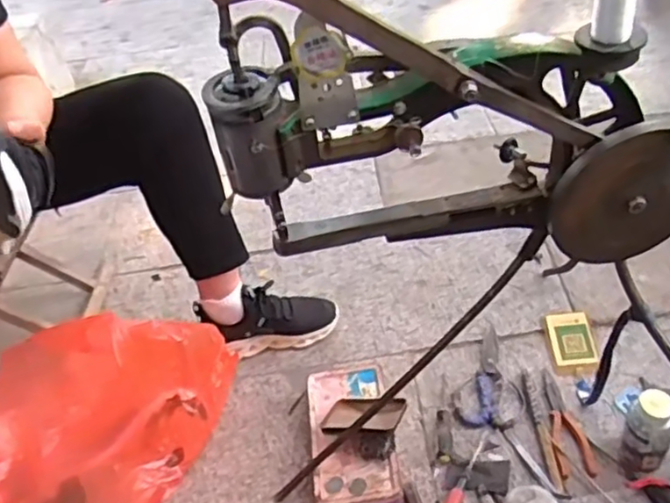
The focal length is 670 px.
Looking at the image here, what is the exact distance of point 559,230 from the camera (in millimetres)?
650

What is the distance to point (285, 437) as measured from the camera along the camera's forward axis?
0.99 metres

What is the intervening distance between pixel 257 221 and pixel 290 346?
301 millimetres

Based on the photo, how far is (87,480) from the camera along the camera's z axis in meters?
0.90

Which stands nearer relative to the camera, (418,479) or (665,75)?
(418,479)

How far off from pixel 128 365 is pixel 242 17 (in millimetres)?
562

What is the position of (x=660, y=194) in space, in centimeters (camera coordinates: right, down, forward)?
(30.8, -5.4, 60.4)

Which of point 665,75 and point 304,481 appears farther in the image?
point 665,75

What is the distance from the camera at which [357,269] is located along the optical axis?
119.1 cm

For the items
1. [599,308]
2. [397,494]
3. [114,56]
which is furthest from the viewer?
[114,56]

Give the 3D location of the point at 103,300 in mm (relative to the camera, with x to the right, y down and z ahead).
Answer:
(-411, 89, 1235)

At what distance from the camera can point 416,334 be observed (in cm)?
108.1

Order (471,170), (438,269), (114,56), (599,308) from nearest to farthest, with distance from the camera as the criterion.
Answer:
(599,308) < (438,269) < (471,170) < (114,56)

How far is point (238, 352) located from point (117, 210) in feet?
1.65

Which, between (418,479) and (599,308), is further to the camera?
(599,308)

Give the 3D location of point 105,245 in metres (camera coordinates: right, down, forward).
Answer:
(-0.438, -0.011, 1.332)

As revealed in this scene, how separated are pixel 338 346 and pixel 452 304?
0.662 ft

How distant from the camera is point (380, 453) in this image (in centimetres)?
89.0

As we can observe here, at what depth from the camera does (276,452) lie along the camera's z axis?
0.98 metres

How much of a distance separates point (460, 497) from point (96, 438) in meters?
0.50

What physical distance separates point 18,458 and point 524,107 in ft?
2.63

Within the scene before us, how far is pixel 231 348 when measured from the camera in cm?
109.4

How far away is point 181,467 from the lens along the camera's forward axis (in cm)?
95.7
